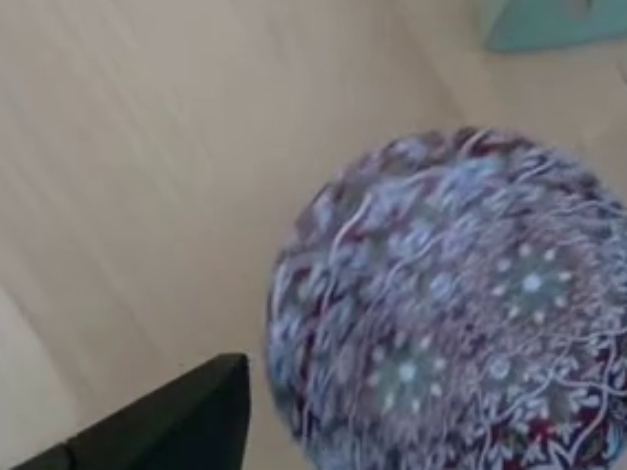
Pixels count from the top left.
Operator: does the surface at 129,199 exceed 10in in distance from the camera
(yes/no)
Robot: No
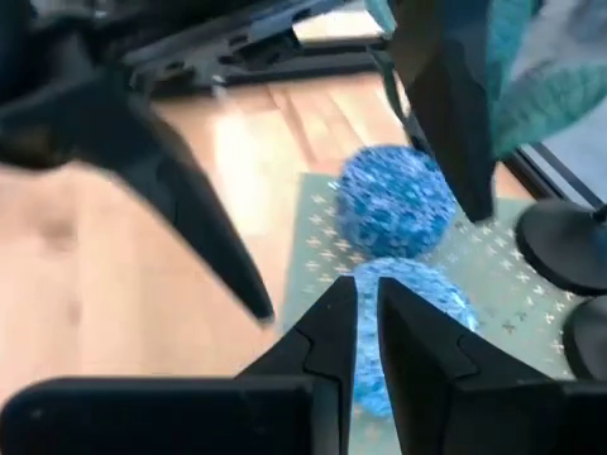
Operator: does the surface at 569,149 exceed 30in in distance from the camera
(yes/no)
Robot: Yes
